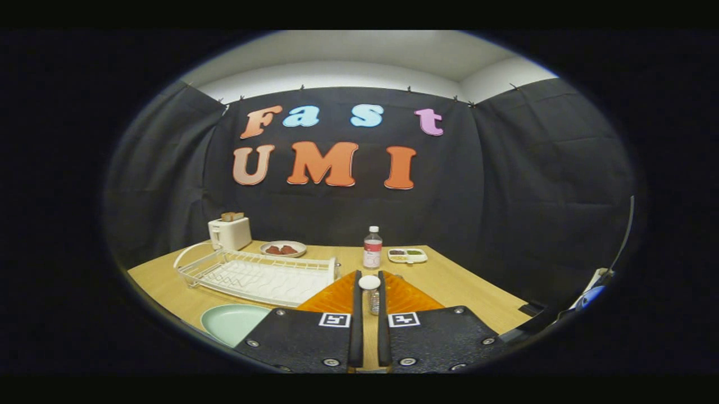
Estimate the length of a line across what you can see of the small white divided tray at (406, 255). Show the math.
Actual size ≈ 16.0 cm
Opposite edges: (387, 256), (427, 256)
Apparent size = 427 - 387 = 40 px
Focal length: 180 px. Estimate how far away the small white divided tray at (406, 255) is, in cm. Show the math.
Distance from the camera = focal length × actual size / apparent size = 180 × 16.0 / 40 = 72.0 cm
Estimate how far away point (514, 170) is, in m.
0.654
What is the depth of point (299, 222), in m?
0.861
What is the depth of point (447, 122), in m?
0.881
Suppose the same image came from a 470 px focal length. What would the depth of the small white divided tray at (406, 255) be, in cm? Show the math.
Distance from the camera = focal length × actual size / apparent size = 470 × 16.0 / 40 = 188.0 cm
